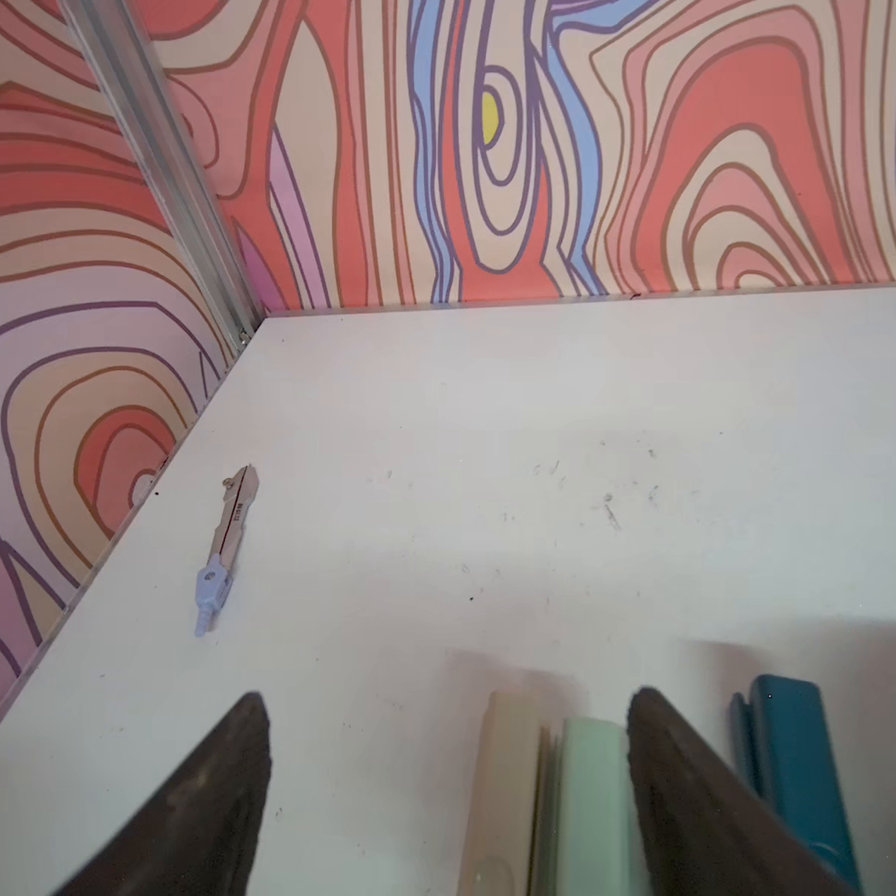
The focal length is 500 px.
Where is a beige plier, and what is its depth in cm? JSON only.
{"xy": [506, 775], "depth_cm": 17.3}
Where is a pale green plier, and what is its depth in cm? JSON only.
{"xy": [590, 791], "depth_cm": 16.5}
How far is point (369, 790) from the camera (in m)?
0.208
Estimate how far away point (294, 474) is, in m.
0.341
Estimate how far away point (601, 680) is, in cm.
22.2
